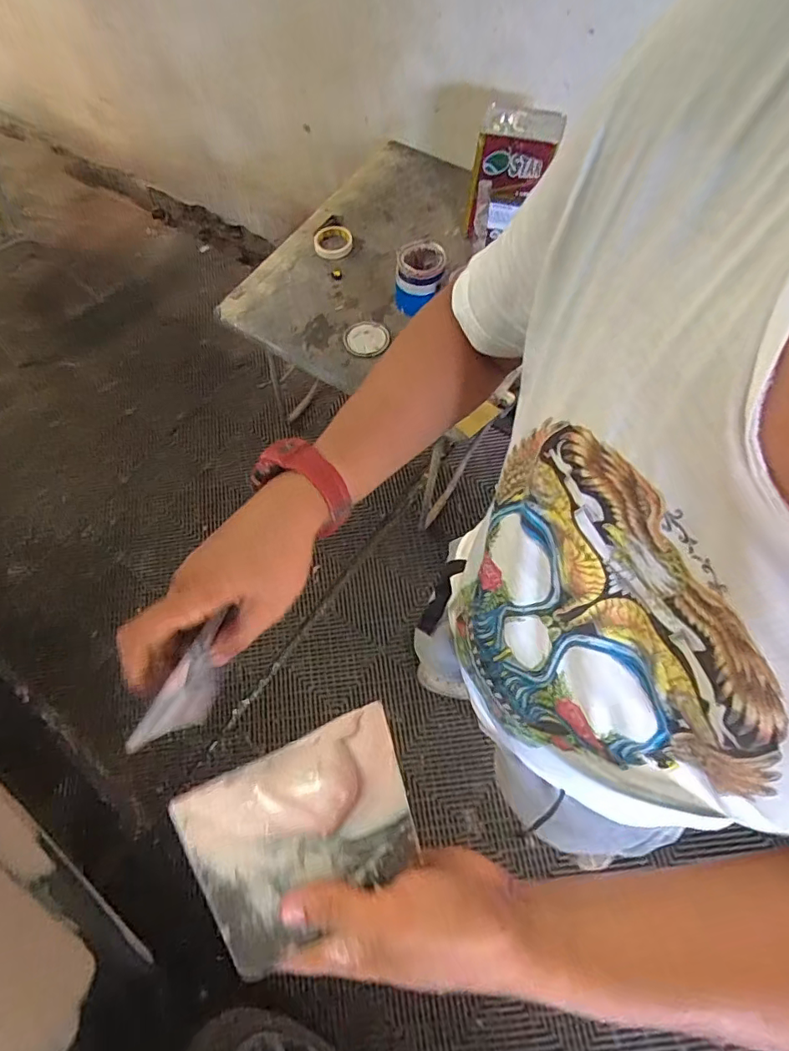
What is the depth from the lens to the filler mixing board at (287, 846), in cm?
31.7
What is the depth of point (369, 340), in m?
1.15
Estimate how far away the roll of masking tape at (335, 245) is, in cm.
130.0
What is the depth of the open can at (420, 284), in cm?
114.2
